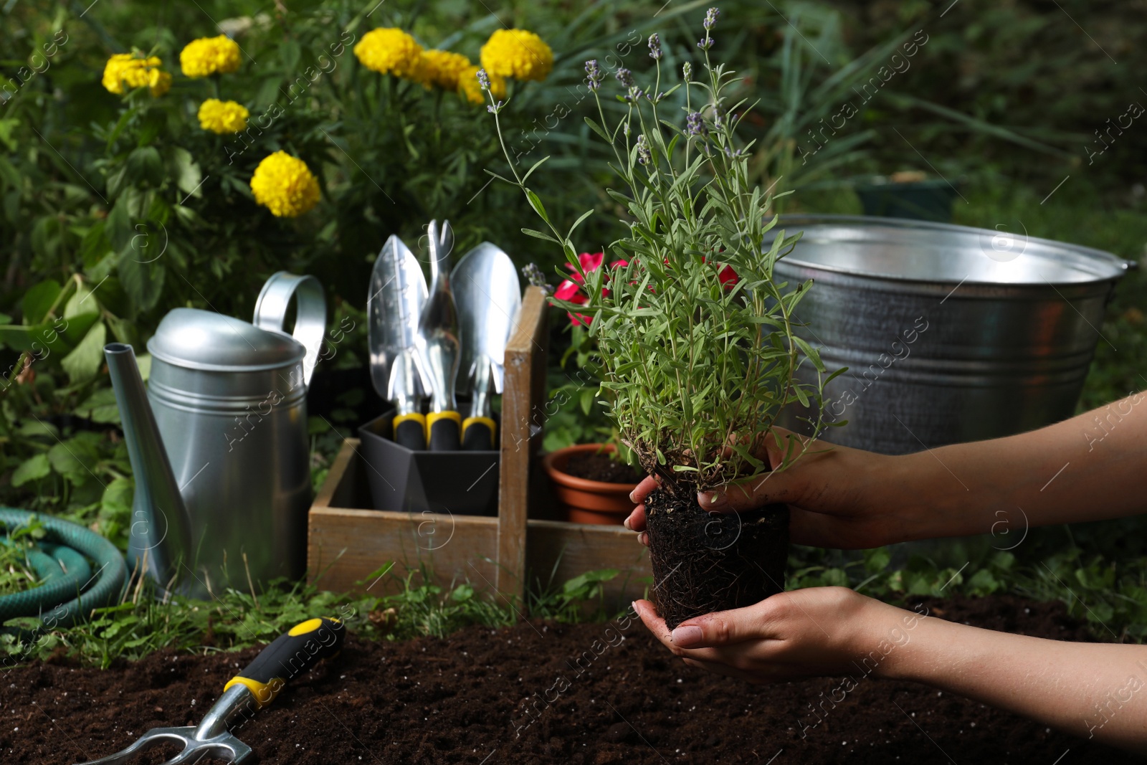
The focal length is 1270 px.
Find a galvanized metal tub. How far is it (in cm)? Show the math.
Pixel: (944, 326)
Edges: (800, 315), (1099, 340)
Span in pixels = √((1099 - 800)² + (340 - 315)²) = 300 px
Physical span ≈ 32.4 cm
Depth = focal length × physical span / span in pixels = 1270 × 32.4 / 300 = 137.2 cm
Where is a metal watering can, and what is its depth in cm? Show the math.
Pixel: (223, 441)
Edges: (198, 596), (273, 275)
Span in pixels = √((273 - 198)² + (596 - 275)²) = 330 px
Physical span ≈ 33.0 cm
Depth = focal length × physical span / span in pixels = 1270 × 33.0 / 330 = 127.0 cm
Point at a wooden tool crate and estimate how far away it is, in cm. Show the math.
Pixel: (473, 535)
Edges: (307, 550), (631, 533)
Span in pixels = √((631 - 307)² + (550 - 533)²) = 324 px
Physical span ≈ 33.2 cm
Depth = focal length × physical span / span in pixels = 1270 × 33.2 / 324 = 130.1 cm
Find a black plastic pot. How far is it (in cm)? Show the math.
Pixel: (427, 475)
Edges: (363, 457), (497, 495)
Span in pixels = √((497 - 363)² + (495 - 457)²) = 139 px
Physical span ≈ 14.6 cm
Depth = focal length × physical span / span in pixels = 1270 × 14.6 / 139 = 133.4 cm
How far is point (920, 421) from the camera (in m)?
1.379
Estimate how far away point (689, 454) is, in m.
1.023
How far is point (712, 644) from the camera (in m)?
1.009
